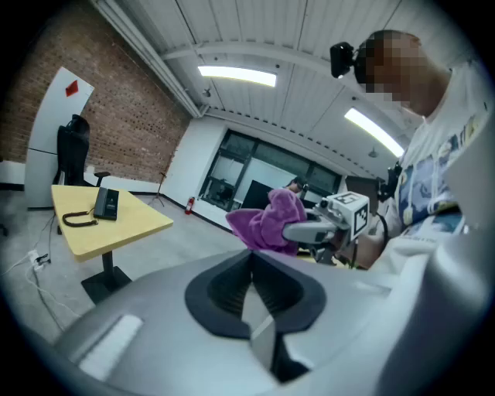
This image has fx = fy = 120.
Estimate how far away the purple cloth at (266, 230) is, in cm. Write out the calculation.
Real size: about 12.2 cm
Endpoints: (244, 243), (304, 211)
Size in pixels = sqrt((304 - 244)^2 + (243 - 211)^2) = 68 px
Distance from the camera = focal length * real size / size in pixels = 120 * 12.2 / 68 = 21.5 cm
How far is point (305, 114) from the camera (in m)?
1.738
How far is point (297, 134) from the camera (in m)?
2.446
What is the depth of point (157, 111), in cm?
171.9
